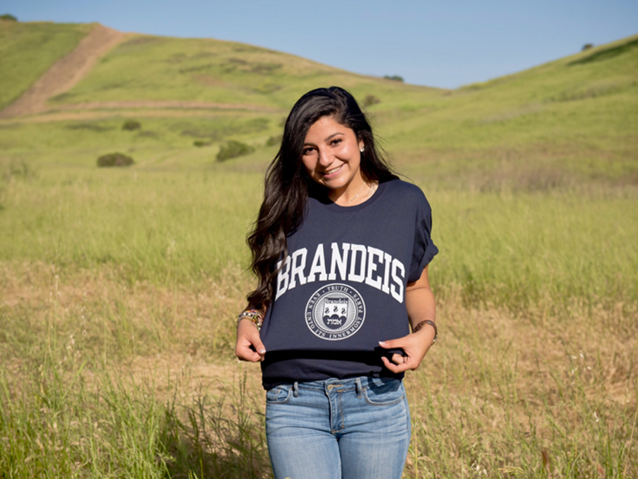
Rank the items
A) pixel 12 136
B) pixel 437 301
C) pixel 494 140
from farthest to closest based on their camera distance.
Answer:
pixel 12 136 > pixel 494 140 > pixel 437 301

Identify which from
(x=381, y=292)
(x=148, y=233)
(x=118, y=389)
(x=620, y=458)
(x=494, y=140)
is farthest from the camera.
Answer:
(x=494, y=140)

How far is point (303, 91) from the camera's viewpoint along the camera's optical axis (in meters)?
64.9

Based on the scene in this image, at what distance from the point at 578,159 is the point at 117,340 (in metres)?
18.2

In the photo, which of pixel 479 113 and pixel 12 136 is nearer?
pixel 479 113

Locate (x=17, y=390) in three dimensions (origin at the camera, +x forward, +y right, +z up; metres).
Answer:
(3.01, -1.72, -0.86)

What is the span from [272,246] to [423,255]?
1.70 ft

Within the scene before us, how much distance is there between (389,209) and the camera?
1.72 m

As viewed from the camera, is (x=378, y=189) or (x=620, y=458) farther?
(x=620, y=458)

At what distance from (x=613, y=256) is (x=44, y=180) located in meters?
14.8

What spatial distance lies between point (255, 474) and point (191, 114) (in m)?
56.0

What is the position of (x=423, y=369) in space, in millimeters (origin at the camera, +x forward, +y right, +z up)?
(4123, 841, -1044)

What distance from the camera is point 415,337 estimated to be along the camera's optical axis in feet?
5.03

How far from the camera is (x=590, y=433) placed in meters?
2.81

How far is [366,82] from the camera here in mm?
78555

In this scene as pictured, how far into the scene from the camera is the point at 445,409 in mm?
3157

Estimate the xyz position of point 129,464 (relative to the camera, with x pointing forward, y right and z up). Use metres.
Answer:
(2.28, -0.82, -0.98)

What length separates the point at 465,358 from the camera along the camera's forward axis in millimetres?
4088

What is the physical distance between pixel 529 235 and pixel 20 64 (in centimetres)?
8365

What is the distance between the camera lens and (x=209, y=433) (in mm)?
3162

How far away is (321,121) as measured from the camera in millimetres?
1746

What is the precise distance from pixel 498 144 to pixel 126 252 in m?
19.9

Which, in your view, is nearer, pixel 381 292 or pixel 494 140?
pixel 381 292
